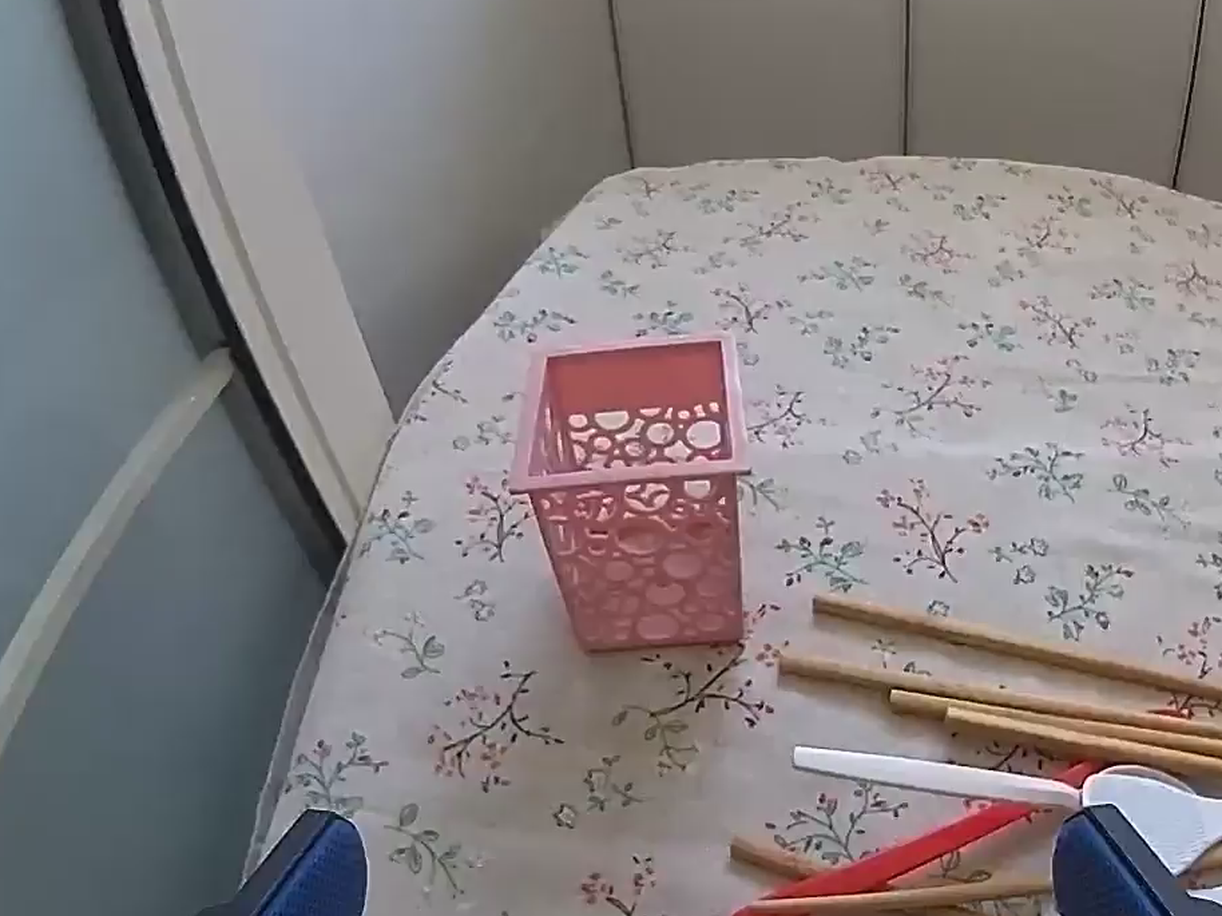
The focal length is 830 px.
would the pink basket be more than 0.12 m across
no
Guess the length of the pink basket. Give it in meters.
0.120 m
